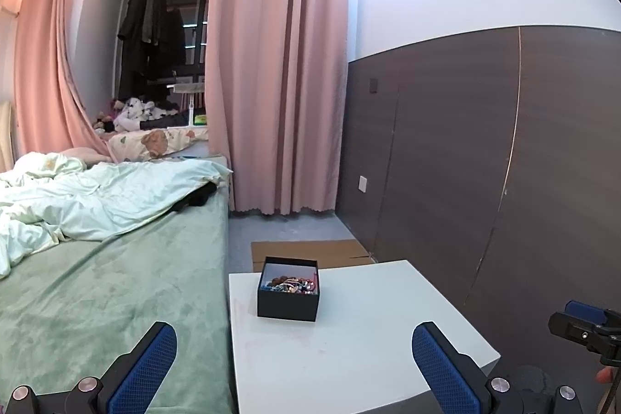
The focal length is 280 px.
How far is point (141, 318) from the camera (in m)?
0.437
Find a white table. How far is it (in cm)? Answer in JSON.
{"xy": [349, 344], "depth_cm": 43.2}
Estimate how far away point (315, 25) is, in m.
1.453
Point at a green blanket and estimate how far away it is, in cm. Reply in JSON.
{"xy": [75, 289], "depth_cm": 47.1}
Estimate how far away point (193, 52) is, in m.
2.381
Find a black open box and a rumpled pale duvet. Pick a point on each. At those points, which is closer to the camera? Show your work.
Black open box: at (289, 294), depth ≈ 45.5 cm
Rumpled pale duvet: at (61, 207), depth ≈ 66.1 cm
Comparison: 45.5 < 66.1
Closer to the camera: black open box
